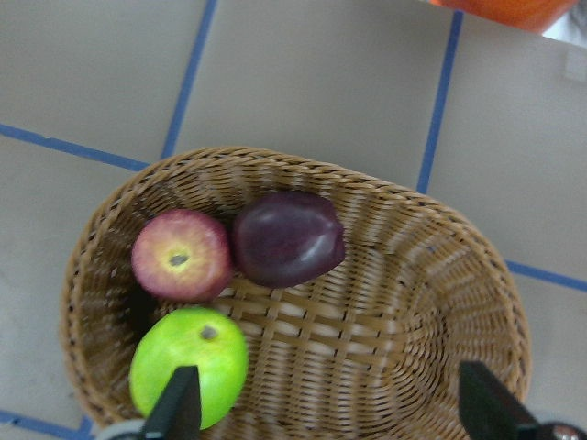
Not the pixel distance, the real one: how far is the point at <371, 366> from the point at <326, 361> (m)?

It's about 0.038 meters.

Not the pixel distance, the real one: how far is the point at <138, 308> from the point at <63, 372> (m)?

It's about 0.084 meters.

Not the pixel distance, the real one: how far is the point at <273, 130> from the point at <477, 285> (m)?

It's about 0.218 meters.

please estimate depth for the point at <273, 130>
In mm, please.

The point at <273, 130> sits about 391 millimeters away.

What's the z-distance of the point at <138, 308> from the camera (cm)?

That's 35.4 centimeters.

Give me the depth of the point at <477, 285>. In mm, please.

The point at <477, 285> sits about 331 millimeters away.

